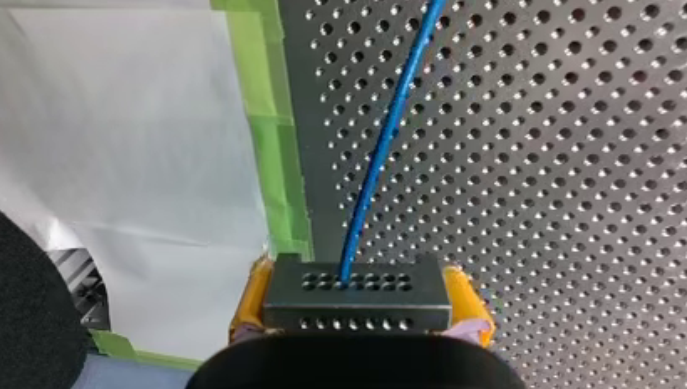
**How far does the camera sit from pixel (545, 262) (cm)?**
41.8 centimeters.

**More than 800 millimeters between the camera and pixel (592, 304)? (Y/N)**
N.

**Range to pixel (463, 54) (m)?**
0.340 meters.

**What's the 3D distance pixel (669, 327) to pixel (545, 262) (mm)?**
122 millimeters.

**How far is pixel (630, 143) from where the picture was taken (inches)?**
13.5 inches.

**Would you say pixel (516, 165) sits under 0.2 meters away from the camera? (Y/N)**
N.

